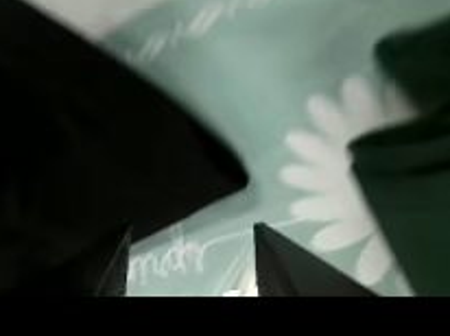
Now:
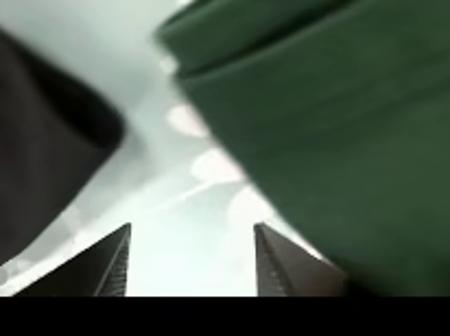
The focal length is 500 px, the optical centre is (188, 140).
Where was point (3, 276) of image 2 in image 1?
hidden
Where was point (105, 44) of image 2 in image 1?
[233, 127]
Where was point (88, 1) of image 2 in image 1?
[230, 98]
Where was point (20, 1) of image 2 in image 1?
[177, 87]
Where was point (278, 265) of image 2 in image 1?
on the gripper
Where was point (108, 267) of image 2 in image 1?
on the gripper
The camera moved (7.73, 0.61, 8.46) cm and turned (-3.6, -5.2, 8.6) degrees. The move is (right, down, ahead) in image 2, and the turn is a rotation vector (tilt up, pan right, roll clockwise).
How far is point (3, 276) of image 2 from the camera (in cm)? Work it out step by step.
In image 1: hidden, so can't triangulate
Depth by eye ≈ 30.5 cm
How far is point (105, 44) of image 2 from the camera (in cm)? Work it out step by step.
In image 1: (233, 127)
Lens distortion: small
Corrected for the turn = (233, 127) rotated by (3.6, 5.2, -8.6) degrees = (274, 85)
Parallax in x = 274 - 105 = 169 px
Pixels from centre = 274 - 188 = 86 px
Depth = (focal length · move right - pixels from centre · move ahead) / parallax = (500 · 7.73 - 86 · 8.46) / 169 = (3865 - 727.56) / 169 = 3137.44 / 169 = 18.6 cm
